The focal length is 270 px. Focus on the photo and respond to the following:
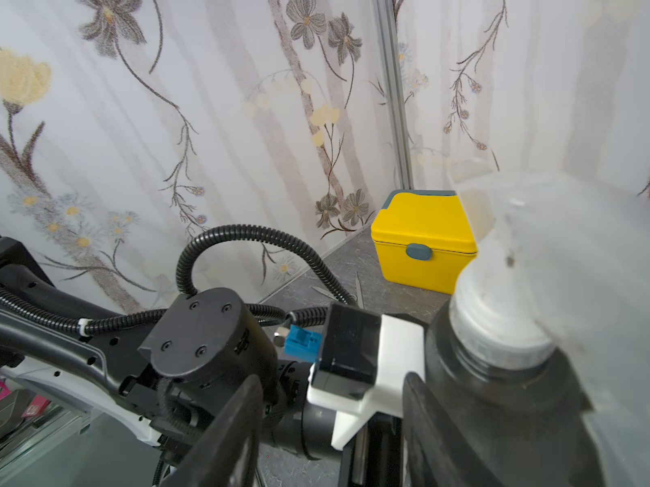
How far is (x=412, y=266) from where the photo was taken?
22.80 inches

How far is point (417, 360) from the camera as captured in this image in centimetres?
11.4

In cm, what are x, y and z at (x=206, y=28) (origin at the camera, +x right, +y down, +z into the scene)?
(-22.4, -38.2, 51.5)

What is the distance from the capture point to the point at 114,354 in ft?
0.730

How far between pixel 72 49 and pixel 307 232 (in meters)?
0.577

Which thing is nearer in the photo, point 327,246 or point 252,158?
point 252,158

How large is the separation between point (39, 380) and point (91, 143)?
0.380 meters

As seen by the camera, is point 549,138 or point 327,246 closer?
point 549,138

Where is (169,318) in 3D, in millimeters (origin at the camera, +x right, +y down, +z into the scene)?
(-98, 44, 176)

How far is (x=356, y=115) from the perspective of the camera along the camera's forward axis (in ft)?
2.436

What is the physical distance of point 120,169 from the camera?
0.533m

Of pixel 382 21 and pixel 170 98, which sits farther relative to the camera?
pixel 382 21

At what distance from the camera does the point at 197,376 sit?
150 mm

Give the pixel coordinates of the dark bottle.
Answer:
[502,399]

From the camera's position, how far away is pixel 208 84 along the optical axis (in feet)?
1.803

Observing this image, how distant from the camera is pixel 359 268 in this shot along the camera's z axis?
28.41 inches
